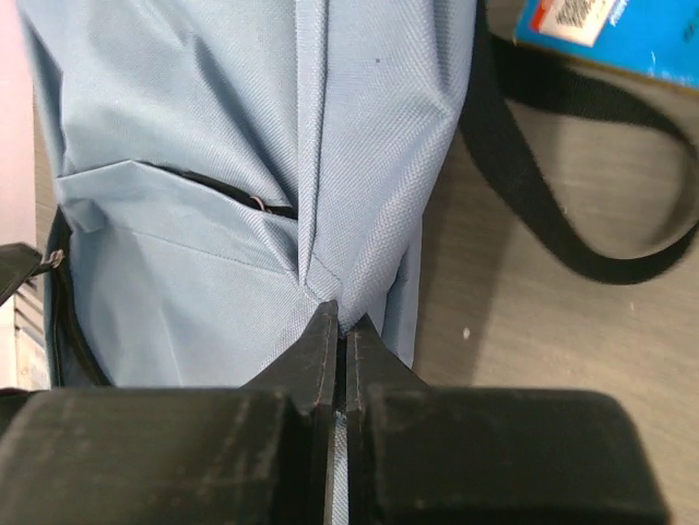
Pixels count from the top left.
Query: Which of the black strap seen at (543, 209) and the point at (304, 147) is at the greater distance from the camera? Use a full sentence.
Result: Between the black strap seen at (543, 209) and the point at (304, 147), the one lying at greater depth is the black strap seen at (543, 209).
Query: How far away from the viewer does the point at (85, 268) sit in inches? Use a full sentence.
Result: Measured from the camera, the point at (85, 268) is 12.3 inches away.
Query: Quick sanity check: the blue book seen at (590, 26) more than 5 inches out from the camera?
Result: Yes
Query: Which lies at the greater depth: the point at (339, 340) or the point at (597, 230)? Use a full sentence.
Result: Between the point at (339, 340) and the point at (597, 230), the greater distance from the camera belongs to the point at (597, 230).
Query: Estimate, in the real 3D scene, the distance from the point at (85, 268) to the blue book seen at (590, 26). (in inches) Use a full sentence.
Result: The Euclidean distance from the point at (85, 268) to the blue book seen at (590, 26) measures 13.4 inches.
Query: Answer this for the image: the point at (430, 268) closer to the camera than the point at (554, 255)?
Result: No
